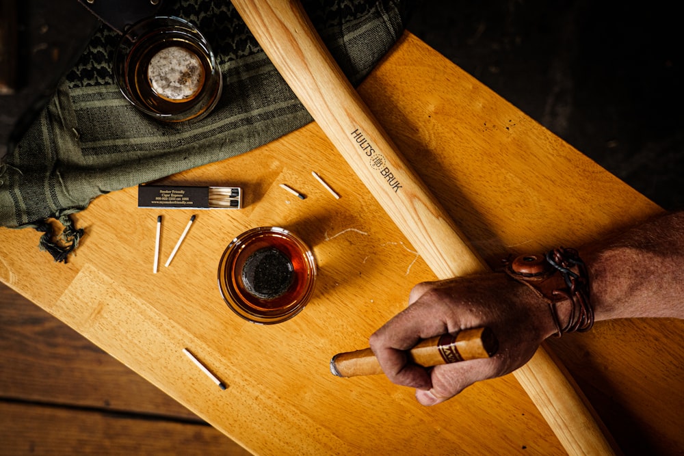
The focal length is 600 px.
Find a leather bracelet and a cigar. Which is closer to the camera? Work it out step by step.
Leather bracelet: at (557, 284), depth ≈ 45.7 cm
Cigar: at (423, 352), depth ≈ 41.2 cm
Comparison: 41.2 < 45.7
Answer: cigar
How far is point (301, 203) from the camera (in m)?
0.505
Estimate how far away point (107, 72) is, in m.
0.495
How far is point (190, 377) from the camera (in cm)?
50.4
